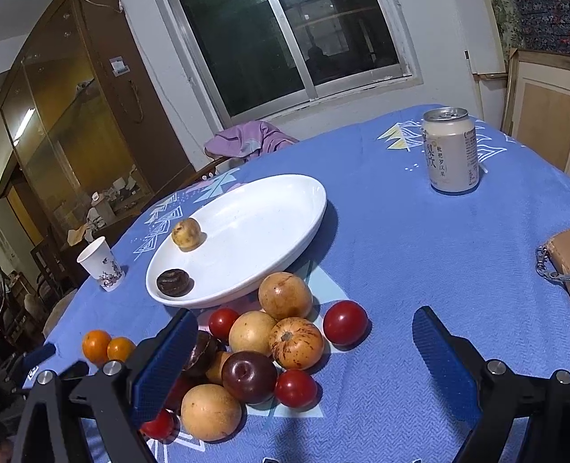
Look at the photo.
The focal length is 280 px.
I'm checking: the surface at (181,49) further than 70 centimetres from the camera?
yes
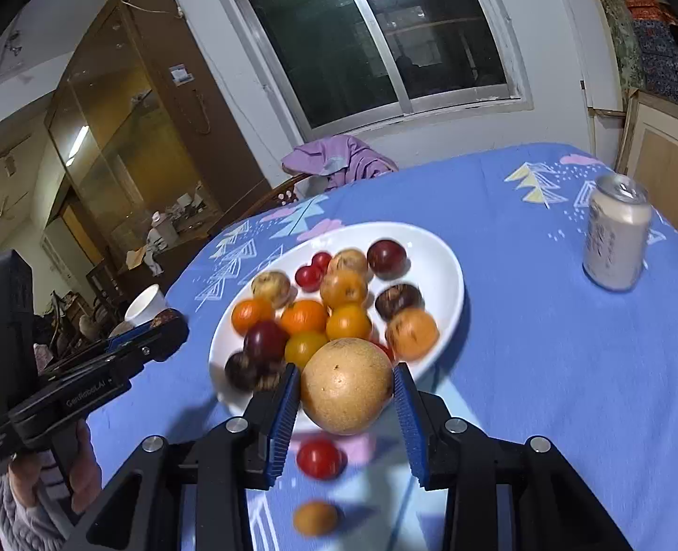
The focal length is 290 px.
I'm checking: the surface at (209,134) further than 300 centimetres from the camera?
no
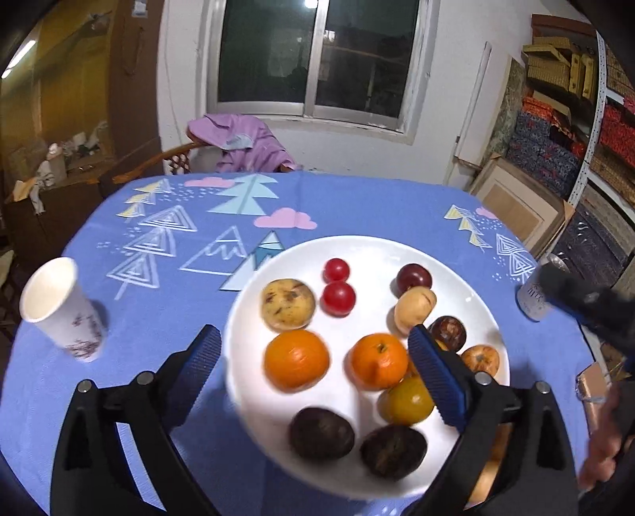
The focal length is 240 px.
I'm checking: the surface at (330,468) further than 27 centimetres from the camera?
no
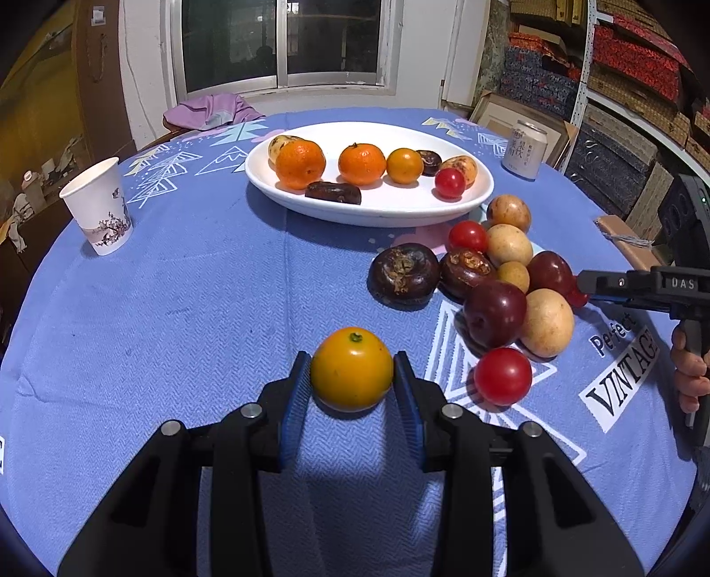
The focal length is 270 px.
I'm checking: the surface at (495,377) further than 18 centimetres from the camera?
no
